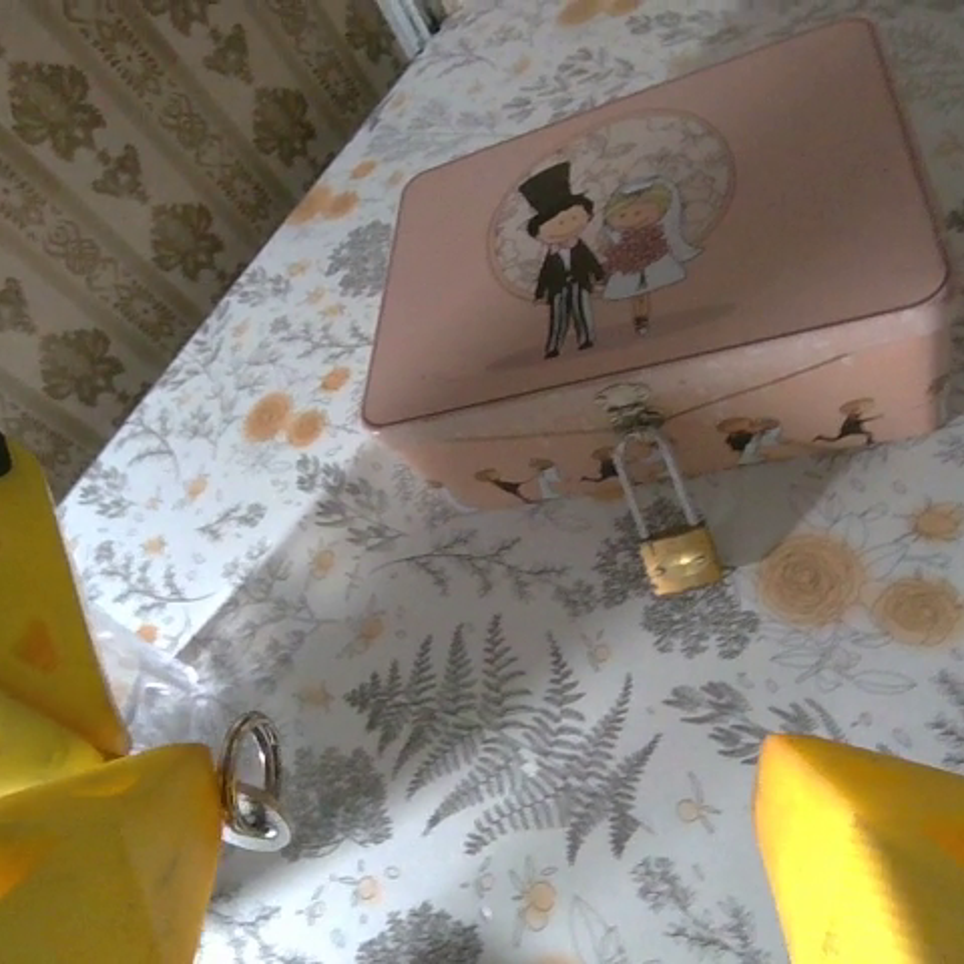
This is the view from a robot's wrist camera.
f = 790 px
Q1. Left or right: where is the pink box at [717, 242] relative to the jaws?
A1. I'd say right.

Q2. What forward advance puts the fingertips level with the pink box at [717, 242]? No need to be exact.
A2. About 0.26 m.

